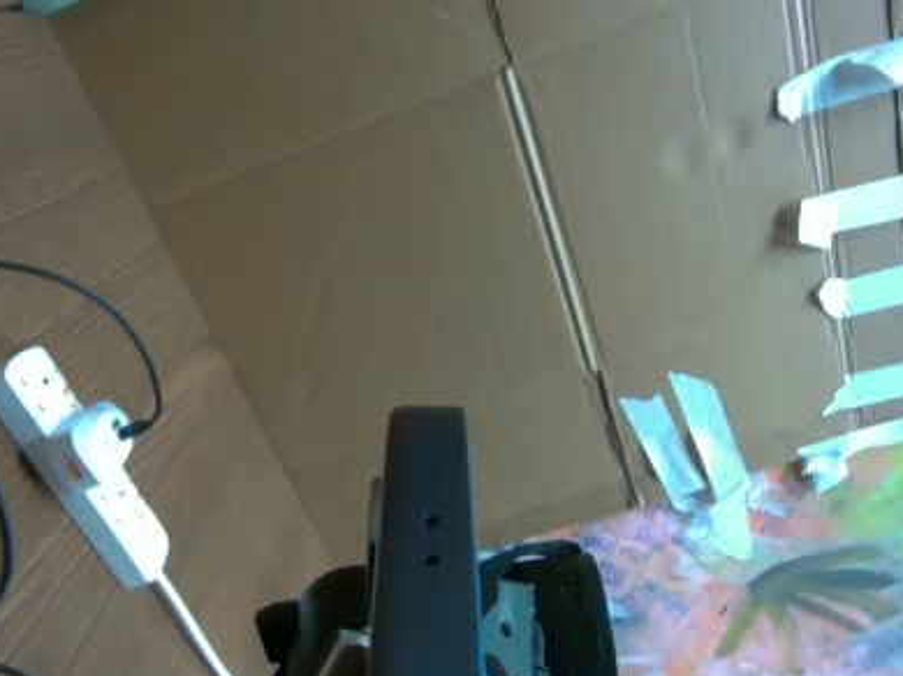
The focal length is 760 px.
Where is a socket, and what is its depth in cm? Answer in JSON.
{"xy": [38, 406], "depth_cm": 54.7}
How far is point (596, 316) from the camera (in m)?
0.932
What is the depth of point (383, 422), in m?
0.998
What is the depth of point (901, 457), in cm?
104.2
